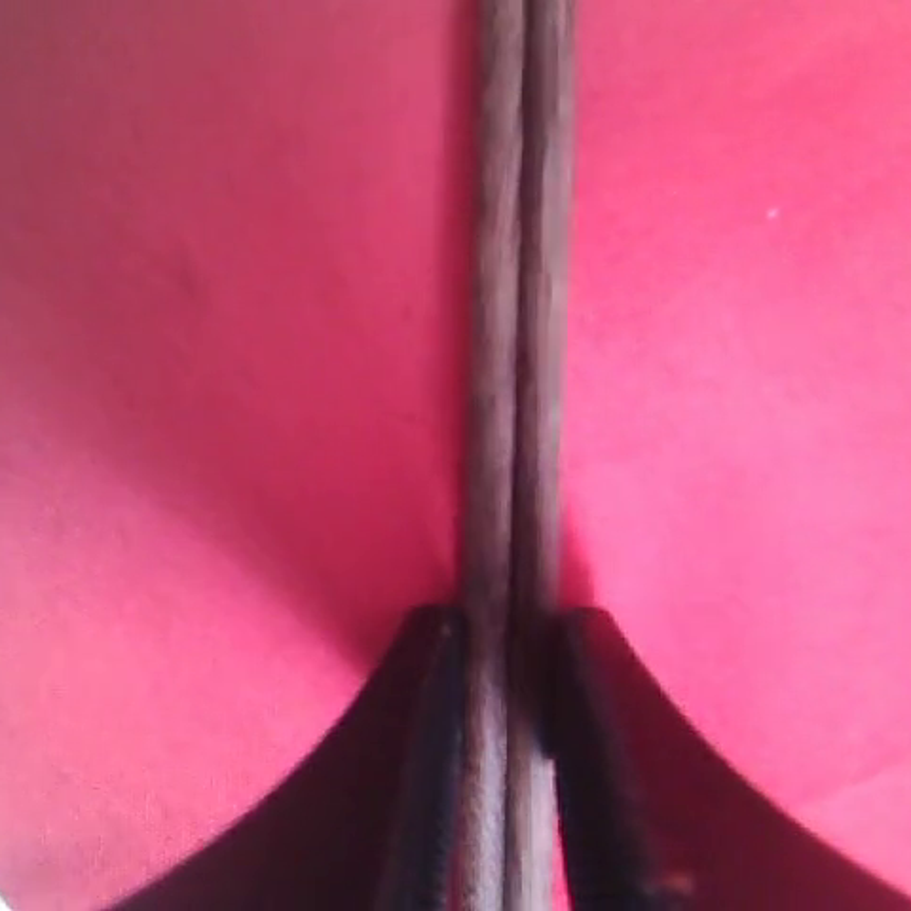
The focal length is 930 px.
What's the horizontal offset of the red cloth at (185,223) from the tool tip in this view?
36 mm left
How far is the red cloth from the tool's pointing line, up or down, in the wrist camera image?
55 mm up
